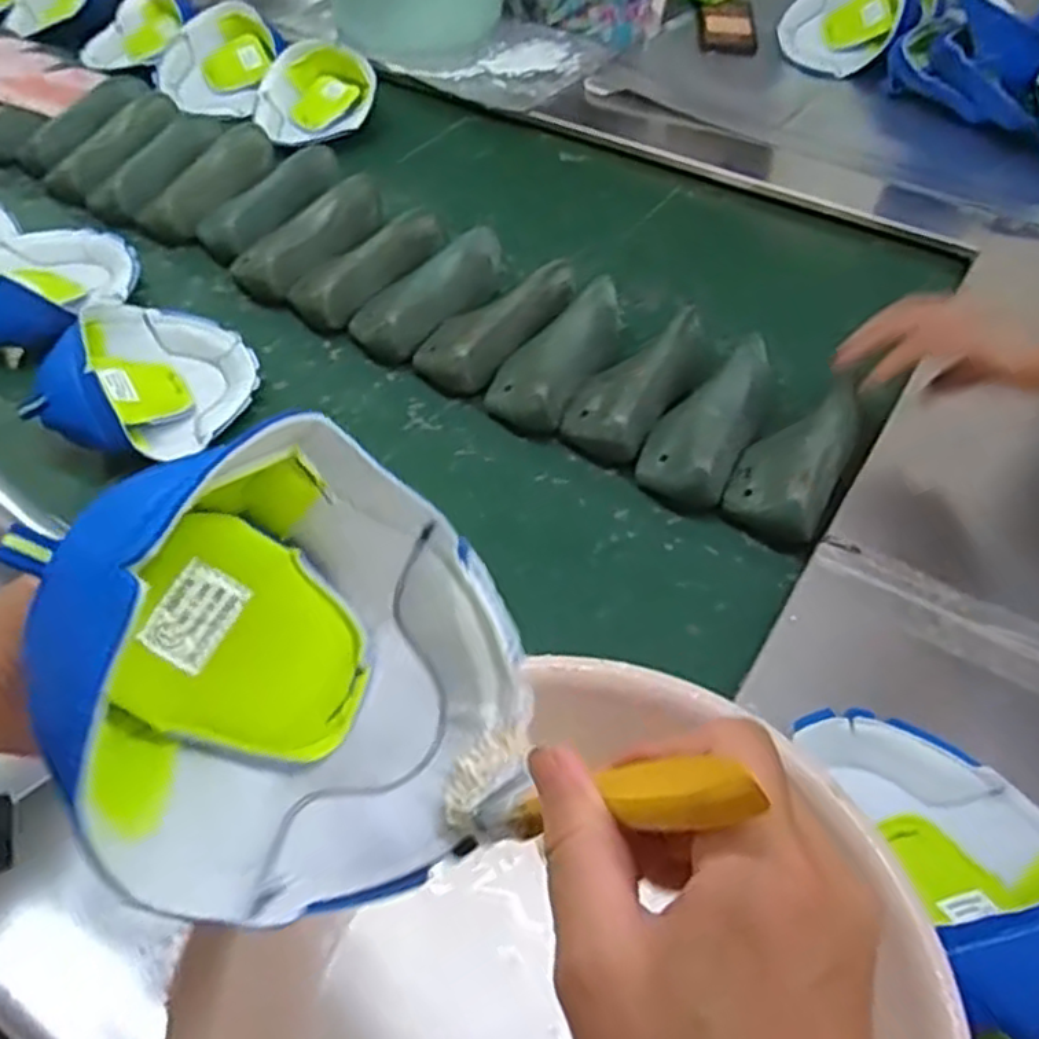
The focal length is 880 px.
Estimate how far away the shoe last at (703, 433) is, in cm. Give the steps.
Endpoints: (758, 333), (665, 499)
Actual size ≈ 16.3 cm
Size in the image = √((758 - 665)² + (499 - 333)²) = 190 px
Distance from the camera = focal length × actual size / size in the image = 880 × 16.3 / 190 = 75.5 cm
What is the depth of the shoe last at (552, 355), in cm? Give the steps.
Endpoints: (610, 276), (493, 416)
Actual size ≈ 17.0 cm
Size in the image = √((610 - 493)² + (416 - 276)²) = 182 px
Distance from the camera = focal length × actual size / size in the image = 880 × 17.0 / 182 = 82.2 cm
